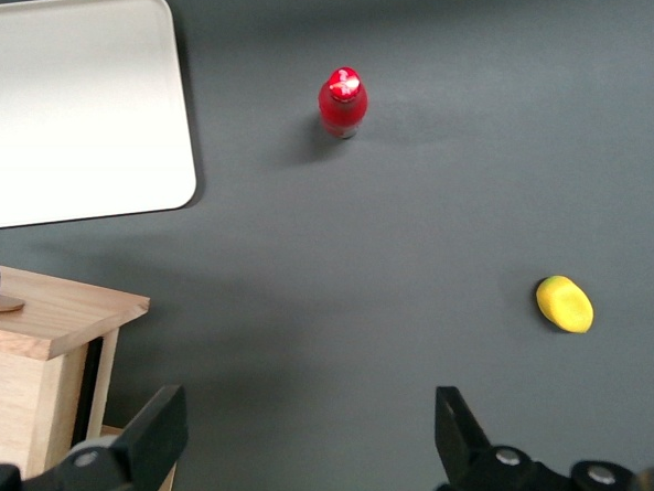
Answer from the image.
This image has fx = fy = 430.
Operator: How much distance separates the camera from the spot at pixel (278, 131)?
Robot: Around 22.1 inches
Operator: Can you see whether the bottle at (342, 103) or the spot at pixel (644, 64) is farther from the camera?
Robot: The spot at pixel (644, 64)
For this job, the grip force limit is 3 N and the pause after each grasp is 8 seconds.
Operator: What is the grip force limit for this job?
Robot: 3 N
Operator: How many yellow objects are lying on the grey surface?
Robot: There is one yellow object.
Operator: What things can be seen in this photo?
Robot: A white tray or board, a red bottle-like object, a yellow lemon-like object, part of a light wooden box or stand, and two black gripper fingers on a grey surface.
Operator: Depth reading at the tray at (74, 105)?
Robot: Around 21.8 inches
Operator: distance from camera to the spot at pixel (438, 489)?
Robot: Around 3.0 inches
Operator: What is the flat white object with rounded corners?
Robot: It looks like a white tray or board.
